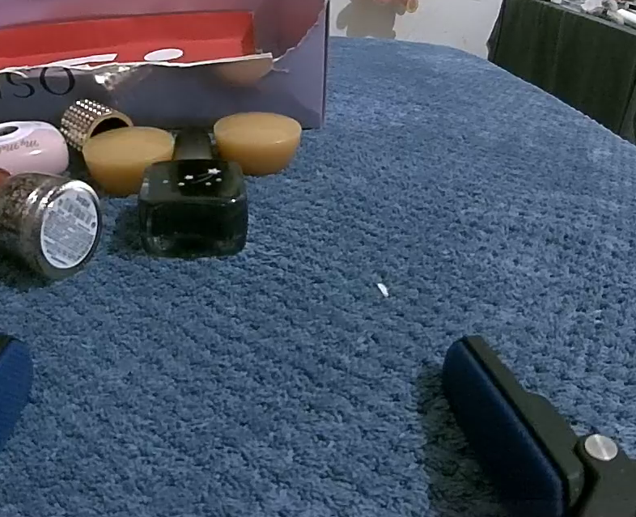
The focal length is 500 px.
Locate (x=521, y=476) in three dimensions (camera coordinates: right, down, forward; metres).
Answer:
(0.038, 0.039, 0.078)

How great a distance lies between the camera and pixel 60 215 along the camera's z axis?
0.422ft

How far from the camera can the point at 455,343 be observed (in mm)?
111

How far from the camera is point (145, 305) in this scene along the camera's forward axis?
0.432ft

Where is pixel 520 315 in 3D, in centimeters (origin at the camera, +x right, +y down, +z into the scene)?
(6.1, 1.8, 14.0)

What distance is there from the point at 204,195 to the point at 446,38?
1534mm

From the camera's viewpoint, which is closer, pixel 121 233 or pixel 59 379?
pixel 59 379

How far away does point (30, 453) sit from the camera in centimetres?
8.7

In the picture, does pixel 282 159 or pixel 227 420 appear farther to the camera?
pixel 282 159

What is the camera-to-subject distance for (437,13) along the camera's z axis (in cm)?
139.4

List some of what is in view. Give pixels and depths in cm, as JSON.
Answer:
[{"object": "glitter-filled jar", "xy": [50, 226], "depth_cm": 12.6}, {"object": "black square bottle", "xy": [193, 206], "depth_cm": 14.3}]

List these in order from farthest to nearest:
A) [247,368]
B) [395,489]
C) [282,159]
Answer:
[282,159] > [247,368] > [395,489]

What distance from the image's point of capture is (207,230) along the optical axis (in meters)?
0.148

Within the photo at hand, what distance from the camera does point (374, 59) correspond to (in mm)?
417

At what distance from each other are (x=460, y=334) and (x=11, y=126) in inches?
7.34

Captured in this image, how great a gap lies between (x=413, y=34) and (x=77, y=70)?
142.7cm

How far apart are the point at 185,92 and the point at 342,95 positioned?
12.3 cm

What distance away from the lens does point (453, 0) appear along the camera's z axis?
1.376m
